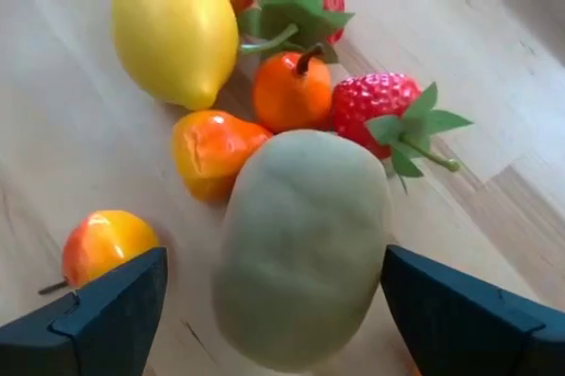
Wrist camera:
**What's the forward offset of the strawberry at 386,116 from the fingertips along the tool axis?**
That'd be 18 mm.

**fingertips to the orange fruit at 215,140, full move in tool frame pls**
Shift 20 mm left, 32 mm up and 19 mm forward.

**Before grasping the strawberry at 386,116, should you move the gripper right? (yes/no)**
yes

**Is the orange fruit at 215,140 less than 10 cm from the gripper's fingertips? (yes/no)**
yes

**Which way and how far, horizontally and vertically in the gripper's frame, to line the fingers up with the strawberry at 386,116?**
The in-plane displacement from the gripper axis to the strawberry at 386,116 amounts to 34 mm right and 40 mm up.

